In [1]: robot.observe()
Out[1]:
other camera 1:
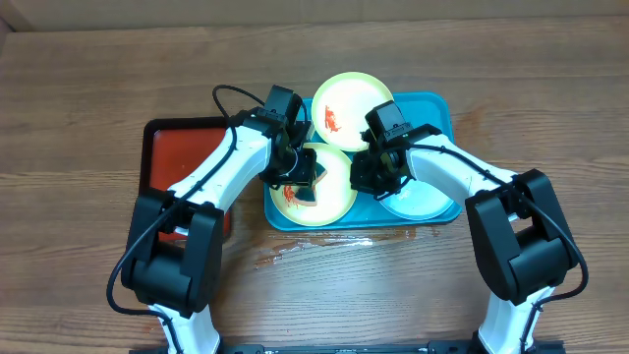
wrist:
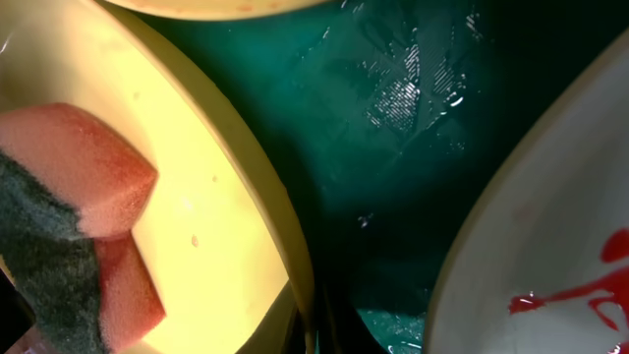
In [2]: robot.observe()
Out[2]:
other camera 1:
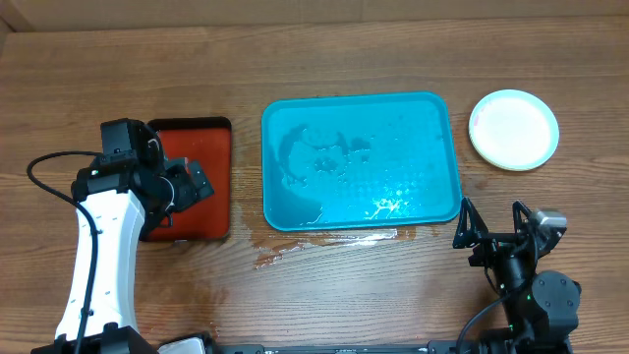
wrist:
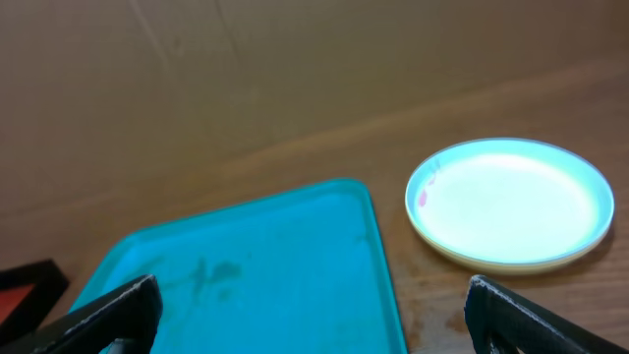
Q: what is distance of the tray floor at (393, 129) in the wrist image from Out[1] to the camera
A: 2.8 inches
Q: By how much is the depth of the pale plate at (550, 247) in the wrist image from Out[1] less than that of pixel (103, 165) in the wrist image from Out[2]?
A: 26.2 inches
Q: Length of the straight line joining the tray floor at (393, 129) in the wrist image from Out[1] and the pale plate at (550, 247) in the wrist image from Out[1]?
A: 1.5 inches
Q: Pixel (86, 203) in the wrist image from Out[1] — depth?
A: 4.0 inches
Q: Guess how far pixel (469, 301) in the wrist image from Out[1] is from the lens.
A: 2.7 inches
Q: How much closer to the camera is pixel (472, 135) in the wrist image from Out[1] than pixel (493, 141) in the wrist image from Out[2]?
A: 13.0 inches
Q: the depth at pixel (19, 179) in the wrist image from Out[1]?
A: 3.9 inches
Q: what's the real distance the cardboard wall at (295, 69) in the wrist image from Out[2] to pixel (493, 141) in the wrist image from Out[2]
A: 14.1 inches
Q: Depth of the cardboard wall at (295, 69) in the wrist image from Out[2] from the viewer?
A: 23.2 inches
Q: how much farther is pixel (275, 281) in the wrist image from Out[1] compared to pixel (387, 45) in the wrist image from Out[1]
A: 1.4 inches
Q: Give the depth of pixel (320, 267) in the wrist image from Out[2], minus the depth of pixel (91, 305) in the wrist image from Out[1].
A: 9.4 inches
